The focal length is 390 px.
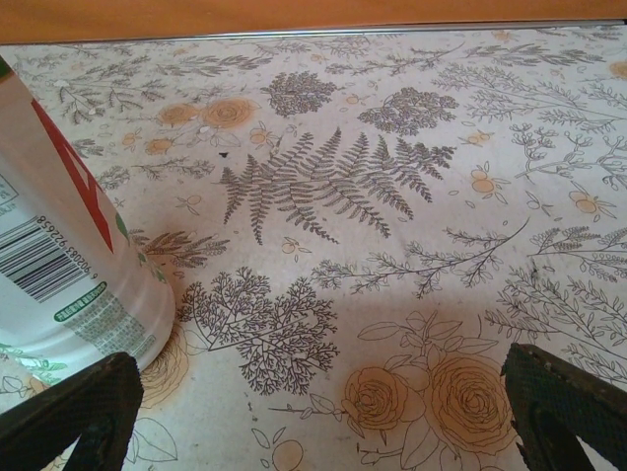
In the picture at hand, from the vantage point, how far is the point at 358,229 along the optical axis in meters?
0.220

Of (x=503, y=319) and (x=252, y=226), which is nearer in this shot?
(x=503, y=319)

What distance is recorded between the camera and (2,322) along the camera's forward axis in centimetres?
11.4

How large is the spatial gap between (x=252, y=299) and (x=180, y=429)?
0.066m

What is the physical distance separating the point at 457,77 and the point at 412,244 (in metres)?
0.175

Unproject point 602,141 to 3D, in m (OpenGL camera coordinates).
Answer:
(0.192, 0.062, -0.252)

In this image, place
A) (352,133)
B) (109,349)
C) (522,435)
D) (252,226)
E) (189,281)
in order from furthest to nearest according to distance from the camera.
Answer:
(352,133), (252,226), (189,281), (109,349), (522,435)

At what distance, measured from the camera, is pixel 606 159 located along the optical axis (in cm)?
24.2

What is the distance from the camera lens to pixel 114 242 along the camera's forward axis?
13.9cm

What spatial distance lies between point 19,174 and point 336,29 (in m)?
0.355

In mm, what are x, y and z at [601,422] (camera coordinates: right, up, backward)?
(49, -31, -64)

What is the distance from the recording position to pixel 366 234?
0.217 metres

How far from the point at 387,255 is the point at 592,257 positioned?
0.107 m

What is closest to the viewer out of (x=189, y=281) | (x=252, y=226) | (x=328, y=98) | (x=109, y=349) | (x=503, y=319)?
(x=109, y=349)

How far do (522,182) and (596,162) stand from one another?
53mm

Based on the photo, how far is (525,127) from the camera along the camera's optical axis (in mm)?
265

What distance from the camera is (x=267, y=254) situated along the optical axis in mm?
213

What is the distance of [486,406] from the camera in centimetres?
15.9

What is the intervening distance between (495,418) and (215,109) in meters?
0.273

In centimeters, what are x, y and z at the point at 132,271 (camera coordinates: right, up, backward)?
(-7.1, -1.4, -15.0)

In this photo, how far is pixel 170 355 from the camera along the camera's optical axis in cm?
18.1

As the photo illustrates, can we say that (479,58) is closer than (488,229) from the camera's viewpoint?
No

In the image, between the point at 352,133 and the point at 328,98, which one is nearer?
the point at 352,133
